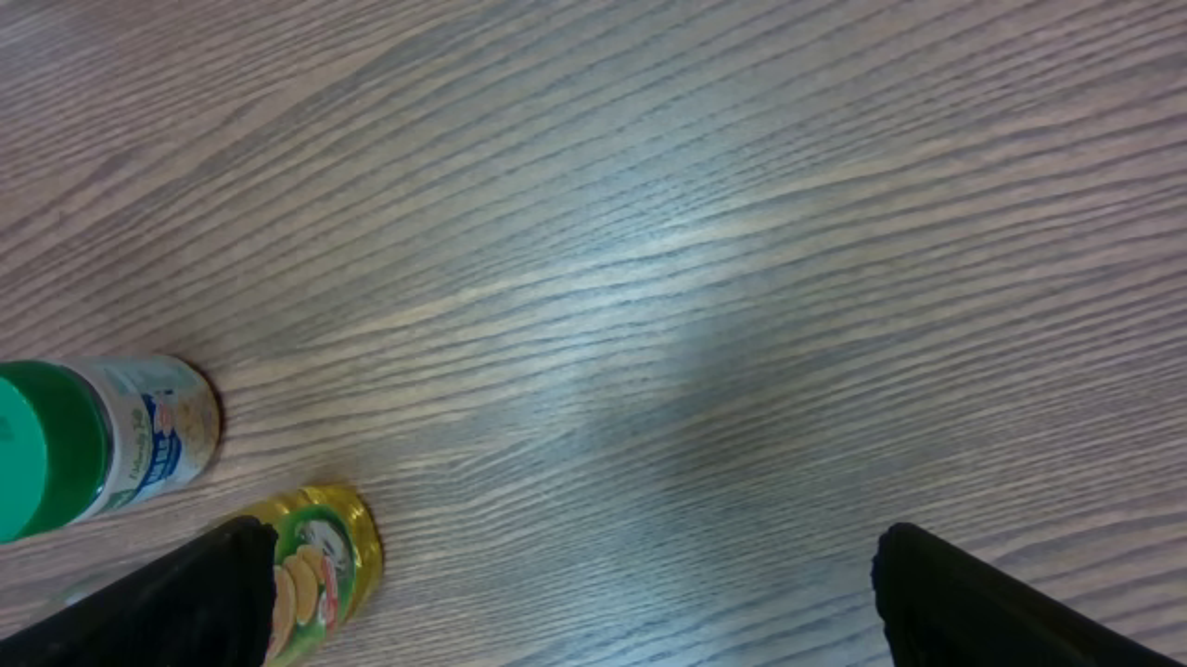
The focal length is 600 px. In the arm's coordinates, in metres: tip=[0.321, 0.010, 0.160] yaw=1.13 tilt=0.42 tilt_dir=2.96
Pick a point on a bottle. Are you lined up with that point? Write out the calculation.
Bottle: pixel (108, 419)
Where the gripper would land: (633, 403)
Gap right in the picture ~ -0.200 m
Gap up in the picture ~ -0.003 m
Picture right, in the arm's axes = (cos(yaw), sin(yaw)) = (cos(1.13), sin(1.13)) = (0.427, 0.904)
Picture up, in the arm's axes = (-sin(yaw), cos(yaw)) = (-0.904, 0.427)
Move = gap right * picture right + gap up * picture up = -0.200 * (0.427, 0.904) + (-0.003) * (-0.904, 0.427) = (-0.083, -0.182) m
New position = tip + move = (0.321, 0.010) + (-0.083, -0.182) = (0.238, -0.172) m
Distance to move = sqrt((-0.083)**2 + (-0.182)**2) = 0.200 m
Lined up (within 0.02 m)? 0.200 >= 0.02, so no
